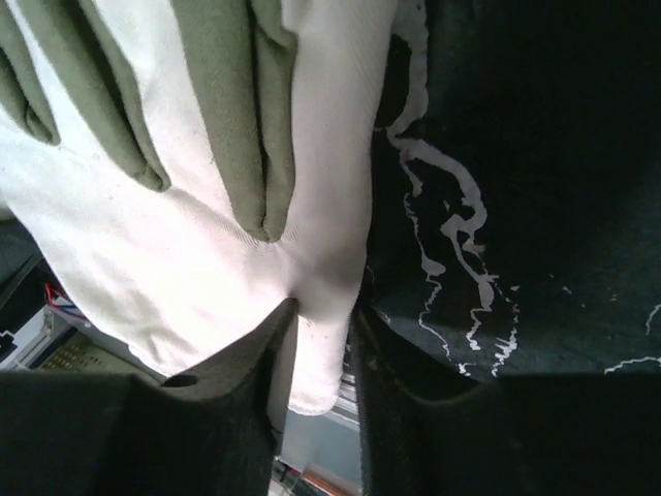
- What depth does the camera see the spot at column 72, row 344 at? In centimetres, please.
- roughly 75.6 centimetres
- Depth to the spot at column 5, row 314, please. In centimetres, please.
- roughly 40.4 centimetres
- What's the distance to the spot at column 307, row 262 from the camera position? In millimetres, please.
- roughly 121 millimetres
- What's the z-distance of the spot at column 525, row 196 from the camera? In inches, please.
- roughly 3.2 inches
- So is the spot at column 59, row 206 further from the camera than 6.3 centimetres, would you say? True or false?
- true
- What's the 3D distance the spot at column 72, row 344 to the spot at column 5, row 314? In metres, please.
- roughly 0.402 metres
